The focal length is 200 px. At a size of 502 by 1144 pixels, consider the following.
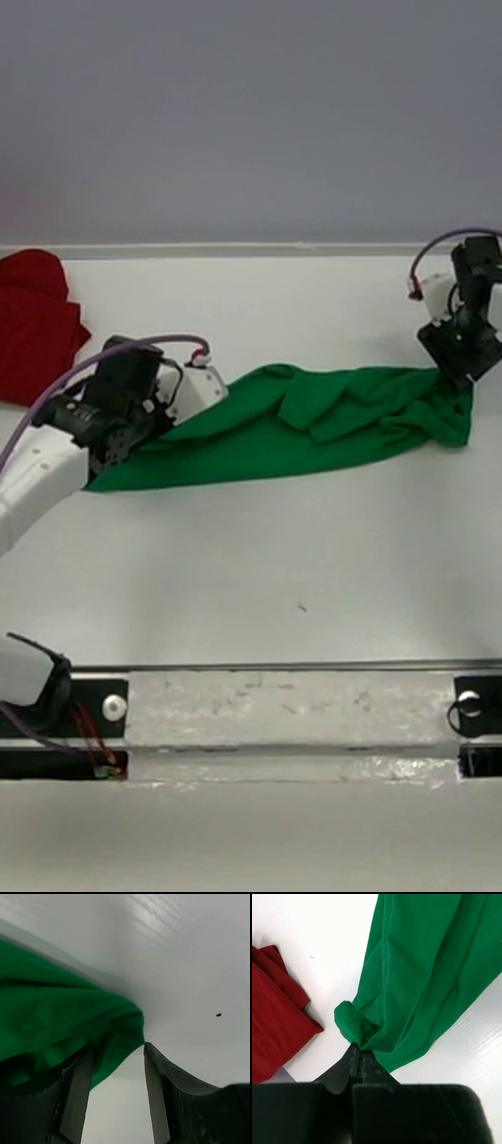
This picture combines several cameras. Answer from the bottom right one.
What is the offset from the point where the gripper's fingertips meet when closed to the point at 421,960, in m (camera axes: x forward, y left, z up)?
(0.032, -0.050, 0.070)

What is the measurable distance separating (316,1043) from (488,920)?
0.304 meters

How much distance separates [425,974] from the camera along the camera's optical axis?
182 millimetres

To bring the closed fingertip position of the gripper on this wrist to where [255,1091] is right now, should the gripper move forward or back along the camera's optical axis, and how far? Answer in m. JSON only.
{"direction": "back", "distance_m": 0.117}

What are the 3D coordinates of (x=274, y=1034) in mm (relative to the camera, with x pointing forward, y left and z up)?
(330, 169, -26)

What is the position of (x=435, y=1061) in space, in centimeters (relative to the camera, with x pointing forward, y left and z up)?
(25.3, -7.2, -5.2)

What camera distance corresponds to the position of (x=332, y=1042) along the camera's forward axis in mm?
339

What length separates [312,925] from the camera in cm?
27.8

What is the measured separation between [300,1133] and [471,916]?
20.7cm

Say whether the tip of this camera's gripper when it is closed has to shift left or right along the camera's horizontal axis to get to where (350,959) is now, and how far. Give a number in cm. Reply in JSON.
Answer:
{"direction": "left", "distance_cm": 2.4}

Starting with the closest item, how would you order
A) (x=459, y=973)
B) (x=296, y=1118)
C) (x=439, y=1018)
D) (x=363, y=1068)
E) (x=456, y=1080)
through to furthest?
(x=296, y=1118)
(x=363, y=1068)
(x=459, y=973)
(x=439, y=1018)
(x=456, y=1080)

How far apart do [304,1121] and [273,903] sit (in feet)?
1.178

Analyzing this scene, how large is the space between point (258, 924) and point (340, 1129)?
38.2 cm

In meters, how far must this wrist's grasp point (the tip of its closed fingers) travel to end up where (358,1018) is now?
0.019

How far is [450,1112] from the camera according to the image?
3.1 centimetres

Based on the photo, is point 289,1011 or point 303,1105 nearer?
point 303,1105

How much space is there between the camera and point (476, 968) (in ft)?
0.636

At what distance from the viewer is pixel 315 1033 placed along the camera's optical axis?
332mm

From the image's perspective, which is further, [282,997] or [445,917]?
[282,997]

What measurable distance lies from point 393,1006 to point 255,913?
0.316 m

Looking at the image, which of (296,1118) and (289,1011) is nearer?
(296,1118)

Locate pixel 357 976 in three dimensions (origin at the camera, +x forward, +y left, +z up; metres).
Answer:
(0.269, 0.025, 0.056)

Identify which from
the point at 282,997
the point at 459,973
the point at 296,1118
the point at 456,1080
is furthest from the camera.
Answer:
the point at 282,997

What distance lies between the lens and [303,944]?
299 millimetres

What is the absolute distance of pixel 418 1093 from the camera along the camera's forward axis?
33 millimetres

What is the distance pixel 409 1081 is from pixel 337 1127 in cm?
24.5

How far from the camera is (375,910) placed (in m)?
0.220
